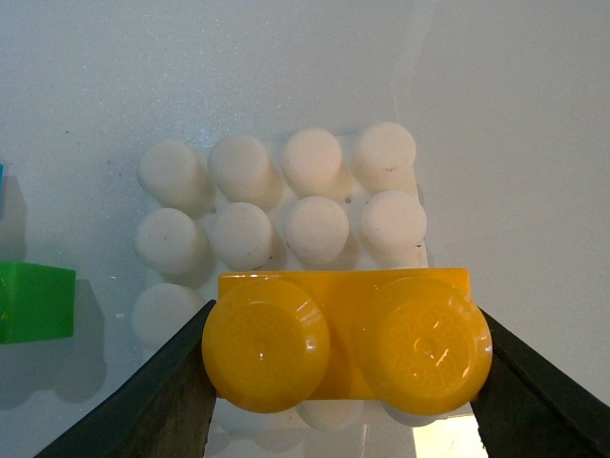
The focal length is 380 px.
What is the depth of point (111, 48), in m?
0.212
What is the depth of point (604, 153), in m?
0.182
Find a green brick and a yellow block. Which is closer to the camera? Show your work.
Green brick: pixel (33, 300), depth ≈ 14.9 cm
Yellow block: pixel (342, 343), depth ≈ 8.5 cm
Compare the depths: 8.5 < 14.9
Closer to the camera: yellow block
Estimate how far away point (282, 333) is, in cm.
7.3
